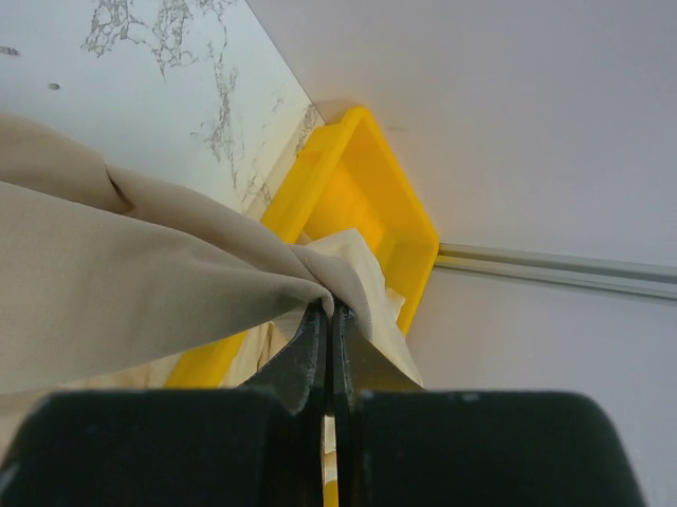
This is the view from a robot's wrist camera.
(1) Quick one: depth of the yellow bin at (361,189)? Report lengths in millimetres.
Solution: Around 498mm.
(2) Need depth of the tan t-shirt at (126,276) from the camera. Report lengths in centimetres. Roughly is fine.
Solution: Around 17cm.
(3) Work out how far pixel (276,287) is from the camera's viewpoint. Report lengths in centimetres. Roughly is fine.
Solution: Around 14cm.
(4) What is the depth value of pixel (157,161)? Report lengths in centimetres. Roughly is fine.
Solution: Around 31cm.
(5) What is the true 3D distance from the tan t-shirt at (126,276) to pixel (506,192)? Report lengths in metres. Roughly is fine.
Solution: Around 0.37m.
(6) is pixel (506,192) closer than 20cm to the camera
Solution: No.
